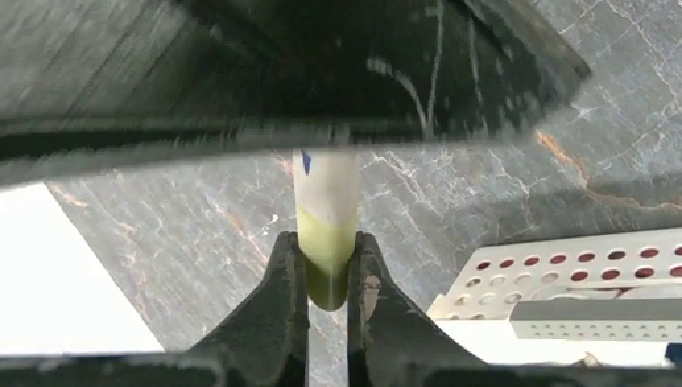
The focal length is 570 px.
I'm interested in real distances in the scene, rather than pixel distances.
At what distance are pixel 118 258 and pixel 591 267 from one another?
511 mm

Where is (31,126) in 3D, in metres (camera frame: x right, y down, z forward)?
(-0.037, -0.008, 0.068)

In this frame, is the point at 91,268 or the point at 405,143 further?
the point at 91,268

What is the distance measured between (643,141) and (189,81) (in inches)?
9.99

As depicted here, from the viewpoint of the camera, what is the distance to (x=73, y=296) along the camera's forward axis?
0.666 metres

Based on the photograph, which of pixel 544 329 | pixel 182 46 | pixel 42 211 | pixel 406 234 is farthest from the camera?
pixel 42 211

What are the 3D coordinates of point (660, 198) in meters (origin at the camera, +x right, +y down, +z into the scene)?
(0.155, 0.002, 0.276)

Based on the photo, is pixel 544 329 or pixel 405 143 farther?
pixel 544 329

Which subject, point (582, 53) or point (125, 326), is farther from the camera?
point (125, 326)

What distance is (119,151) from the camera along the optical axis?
69mm

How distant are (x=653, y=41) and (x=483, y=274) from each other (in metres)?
0.146

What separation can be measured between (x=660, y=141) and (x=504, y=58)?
0.230 meters

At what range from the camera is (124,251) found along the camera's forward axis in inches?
24.10

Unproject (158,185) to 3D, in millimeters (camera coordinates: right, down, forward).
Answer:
(-161, -7, 503)

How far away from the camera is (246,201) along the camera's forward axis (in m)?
0.450

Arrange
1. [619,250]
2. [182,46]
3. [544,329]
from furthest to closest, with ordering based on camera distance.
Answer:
1. [619,250]
2. [544,329]
3. [182,46]

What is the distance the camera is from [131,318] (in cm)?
71.2

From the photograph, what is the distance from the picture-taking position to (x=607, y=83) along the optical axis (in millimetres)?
258

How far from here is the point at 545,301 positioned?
0.254 metres

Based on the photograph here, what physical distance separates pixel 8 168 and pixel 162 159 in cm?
1.7

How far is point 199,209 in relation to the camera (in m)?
0.491

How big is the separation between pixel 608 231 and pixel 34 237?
59.4 centimetres

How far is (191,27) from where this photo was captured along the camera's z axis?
64 millimetres
